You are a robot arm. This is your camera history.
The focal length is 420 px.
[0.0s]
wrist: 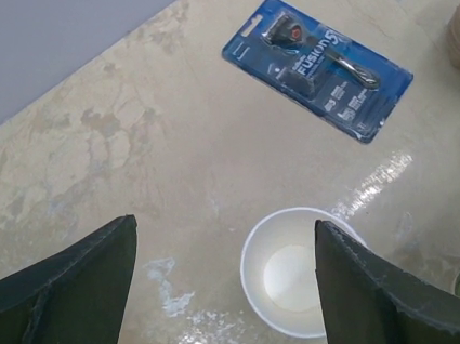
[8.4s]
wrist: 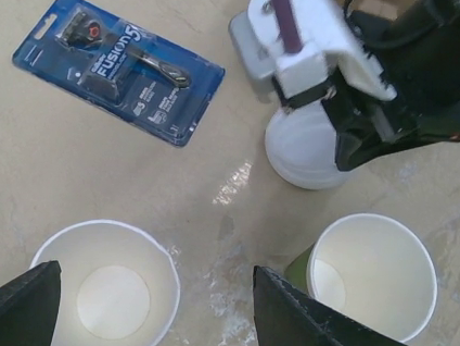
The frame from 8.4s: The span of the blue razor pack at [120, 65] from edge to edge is 9 centimeters.
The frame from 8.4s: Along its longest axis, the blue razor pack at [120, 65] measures 20 centimeters.
